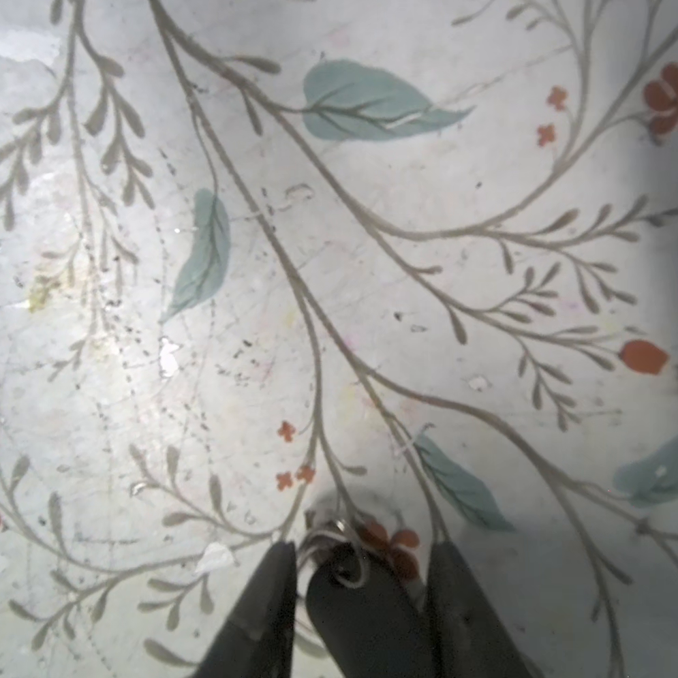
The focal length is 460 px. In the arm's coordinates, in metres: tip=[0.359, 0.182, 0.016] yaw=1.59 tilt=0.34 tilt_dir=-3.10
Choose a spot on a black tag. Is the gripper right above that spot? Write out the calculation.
Black tag: pixel (364, 623)
Spot straight below the gripper: (359, 543)
Offset right in the picture ~ 0.001 m
Offset up in the picture ~ -0.012 m
Picture right, in the arm's axes = (cos(yaw), sin(yaw)) = (cos(1.59), sin(1.59)) = (-0.019, 1.000)
Picture up, in the arm's axes = (-sin(yaw), cos(yaw)) = (-1.000, -0.019)
Move = offset right * picture right + offset up * picture up = 0.001 * (-0.019, 1.000) + (-0.012) * (-1.000, -0.019) = (0.012, 0.001) m
Goal = tip + move = (0.359, 0.182) + (0.012, 0.001) = (0.371, 0.183) m
Distance to move = sqrt(0.012**2 + 0.001**2) = 0.012 m
Lined up (within 0.02 m)? 0.012 < 0.02, so yes
